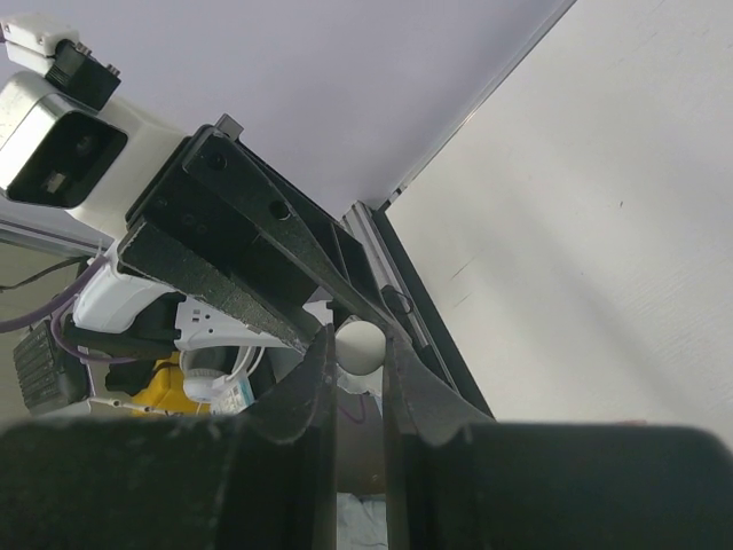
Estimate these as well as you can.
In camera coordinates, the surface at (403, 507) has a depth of 6.6 centimeters.
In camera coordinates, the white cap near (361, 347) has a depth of 13.0 centimeters.
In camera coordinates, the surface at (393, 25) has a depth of 65.5 centimeters.
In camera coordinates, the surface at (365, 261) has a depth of 23.8 centimeters.
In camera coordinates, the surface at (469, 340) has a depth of 61.0 centimeters.
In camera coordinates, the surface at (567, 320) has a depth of 52.0 centimeters.
